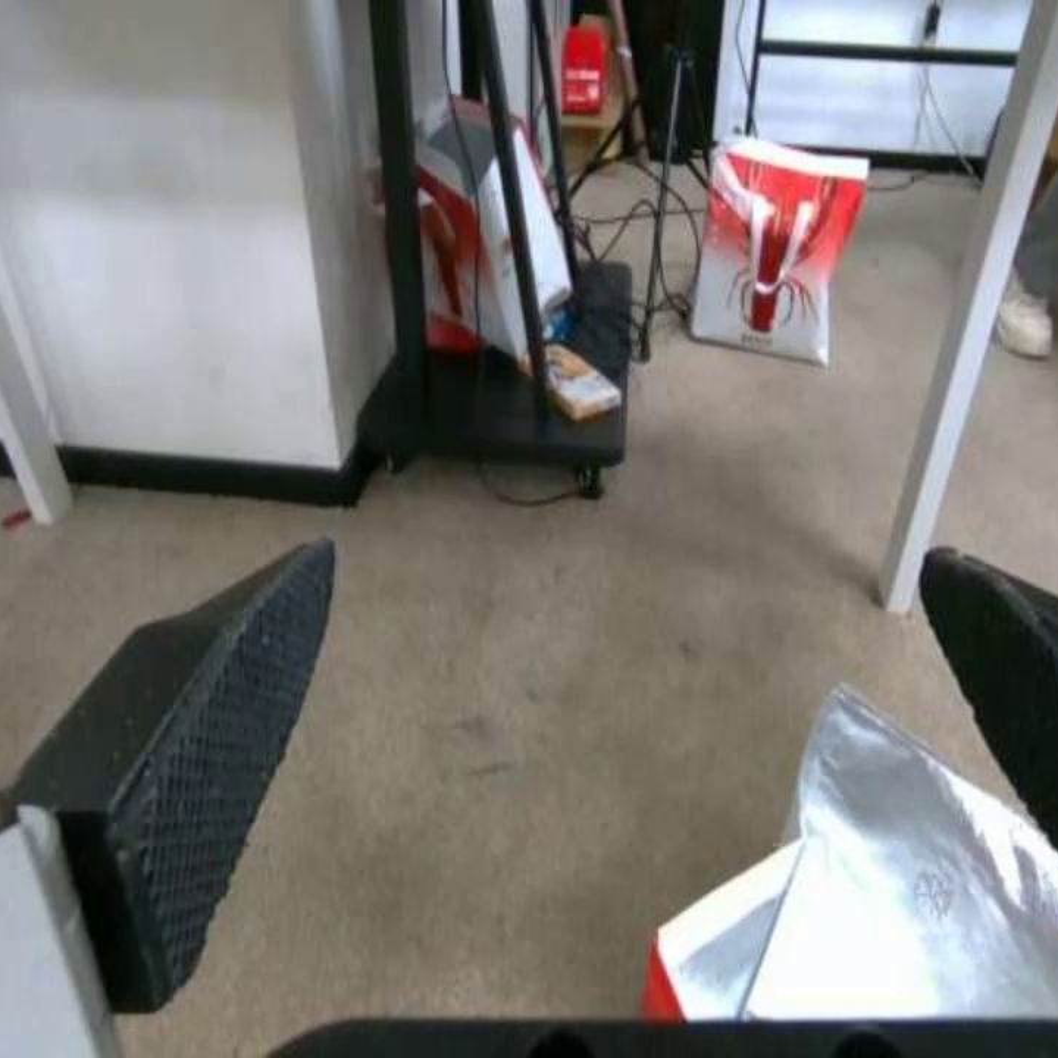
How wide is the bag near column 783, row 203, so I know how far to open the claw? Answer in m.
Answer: 0.26 meters.
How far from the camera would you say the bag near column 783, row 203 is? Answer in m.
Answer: 1.39 meters.
